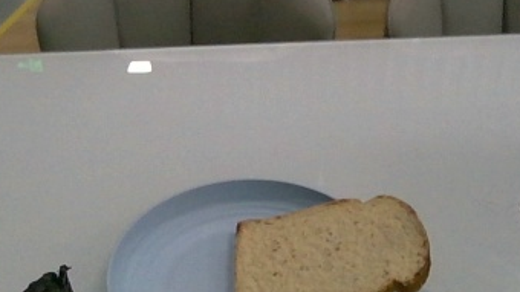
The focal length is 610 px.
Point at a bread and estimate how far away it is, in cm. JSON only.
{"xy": [323, 260], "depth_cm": 42.0}
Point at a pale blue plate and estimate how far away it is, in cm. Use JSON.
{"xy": [173, 280], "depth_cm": 45.0}
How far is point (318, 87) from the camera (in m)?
0.742
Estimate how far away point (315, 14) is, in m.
0.929
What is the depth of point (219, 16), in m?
1.020
